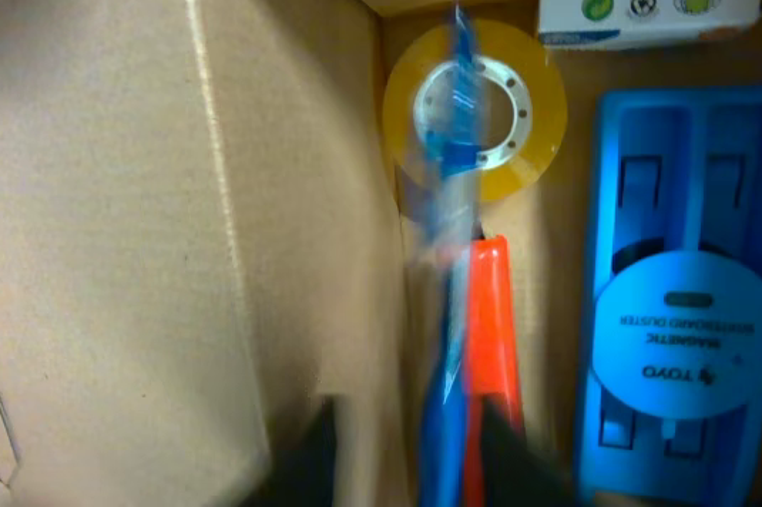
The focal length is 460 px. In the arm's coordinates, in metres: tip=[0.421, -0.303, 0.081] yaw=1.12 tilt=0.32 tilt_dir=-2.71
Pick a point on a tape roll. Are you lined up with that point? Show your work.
Tape roll: pixel (513, 64)
Spot straight below the gripper: (453, 318)
Offset right in the picture ≈ 0.013 m
Offset up in the picture ≈ 0.076 m
Picture right, in the arm's axes = (cos(yaw), sin(yaw)) = (cos(1.12), sin(1.12)) = (0.436, 0.900)
Picture up, in the arm's axes = (-sin(yaw), cos(yaw)) = (-0.900, 0.436)
Move = offset right · picture right + offset up · picture up = 0.013 · (0.436, 0.900) + 0.076 · (-0.900, 0.436) = (-0.063, 0.045) m
New position = tip + move = (0.421, -0.303) + (-0.063, 0.045) = (0.358, -0.258) m
Distance to move = √((-0.063)² + 0.045²) = 0.077 m
Lined up (within 0.02 m)? 0.077 ≥ 0.02, so no
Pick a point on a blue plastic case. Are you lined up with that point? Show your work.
Blue plastic case: pixel (700, 177)
Spot straight below the gripper: (453, 318)
Offset right in the picture ≈ 0.067 m
Offset up in the picture ≈ 0.046 m
Picture right, in the arm's axes = (cos(yaw), sin(yaw)) = (cos(1.12), sin(1.12)) = (0.436, 0.900)
Picture up, in the arm's axes = (-sin(yaw), cos(yaw)) = (-0.900, 0.436)
Move = offset right · picture right + offset up · picture up = 0.067 · (0.436, 0.900) + 0.046 · (-0.900, 0.436) = (-0.012, 0.080) m
New position = tip + move = (0.421, -0.303) + (-0.012, 0.080) = (0.409, -0.223) m
Distance to move = √((-0.012)² + 0.080²) = 0.081 m
Lined up (within 0.02 m)? 0.081 ≥ 0.02, so no
